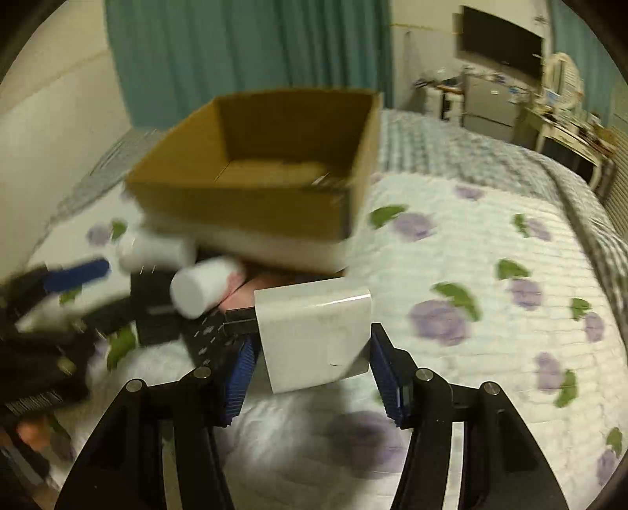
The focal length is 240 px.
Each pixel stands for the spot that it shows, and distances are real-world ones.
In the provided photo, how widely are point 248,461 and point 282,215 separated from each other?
0.15m

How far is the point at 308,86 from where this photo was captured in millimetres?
1771

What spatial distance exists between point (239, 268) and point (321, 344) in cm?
13.3

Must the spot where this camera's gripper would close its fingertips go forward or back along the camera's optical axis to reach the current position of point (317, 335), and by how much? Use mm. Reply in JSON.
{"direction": "back", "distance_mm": 32}

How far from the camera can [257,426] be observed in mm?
120

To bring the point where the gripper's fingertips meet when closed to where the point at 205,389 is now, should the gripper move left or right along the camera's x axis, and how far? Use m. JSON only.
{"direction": "left", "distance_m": 0.037}

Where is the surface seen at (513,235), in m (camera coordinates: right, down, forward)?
(0.237, -0.034, 0.214)

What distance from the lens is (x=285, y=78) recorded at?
1701 mm

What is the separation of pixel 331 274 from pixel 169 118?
4.201 feet

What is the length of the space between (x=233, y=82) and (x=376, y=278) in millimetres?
1625

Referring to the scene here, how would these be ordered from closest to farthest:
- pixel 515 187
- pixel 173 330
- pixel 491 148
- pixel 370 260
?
pixel 173 330, pixel 370 260, pixel 515 187, pixel 491 148

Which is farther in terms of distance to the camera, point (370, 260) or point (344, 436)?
point (370, 260)

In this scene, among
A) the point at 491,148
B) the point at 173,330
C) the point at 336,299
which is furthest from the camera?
the point at 491,148

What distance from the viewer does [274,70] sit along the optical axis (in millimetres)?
1517

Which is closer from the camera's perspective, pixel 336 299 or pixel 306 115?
pixel 336 299

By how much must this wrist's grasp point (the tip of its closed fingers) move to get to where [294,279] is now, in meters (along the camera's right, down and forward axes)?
(-0.018, -0.023, 0.085)

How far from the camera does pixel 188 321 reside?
0.17m

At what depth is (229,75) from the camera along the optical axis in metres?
1.11

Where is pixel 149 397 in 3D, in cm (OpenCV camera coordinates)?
(-5.8, 4.7, 6.1)

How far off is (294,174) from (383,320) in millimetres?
221

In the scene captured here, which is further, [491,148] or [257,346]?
[491,148]

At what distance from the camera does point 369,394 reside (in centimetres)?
12.9

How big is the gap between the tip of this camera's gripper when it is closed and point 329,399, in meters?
0.05

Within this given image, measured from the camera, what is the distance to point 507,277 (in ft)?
0.60

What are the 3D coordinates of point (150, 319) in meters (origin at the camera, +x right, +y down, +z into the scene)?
(-0.124, 0.042, 0.149)

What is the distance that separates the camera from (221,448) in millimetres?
106

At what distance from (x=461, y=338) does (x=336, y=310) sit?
0.12 meters
